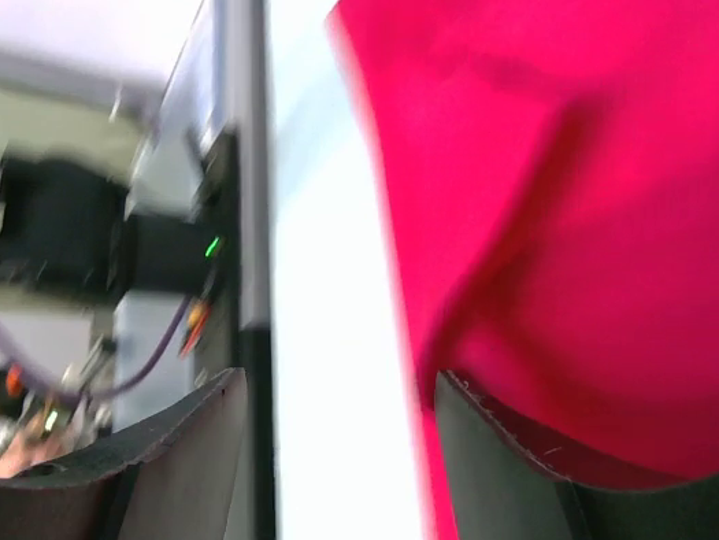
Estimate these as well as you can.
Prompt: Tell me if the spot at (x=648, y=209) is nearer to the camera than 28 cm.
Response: Yes

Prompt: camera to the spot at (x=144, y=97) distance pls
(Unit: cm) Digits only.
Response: 61

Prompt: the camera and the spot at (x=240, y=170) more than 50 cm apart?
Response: No

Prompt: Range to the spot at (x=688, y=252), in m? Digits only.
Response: 0.12

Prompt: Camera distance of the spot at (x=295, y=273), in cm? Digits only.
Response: 30

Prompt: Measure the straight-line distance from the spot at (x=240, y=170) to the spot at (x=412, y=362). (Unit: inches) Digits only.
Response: 9

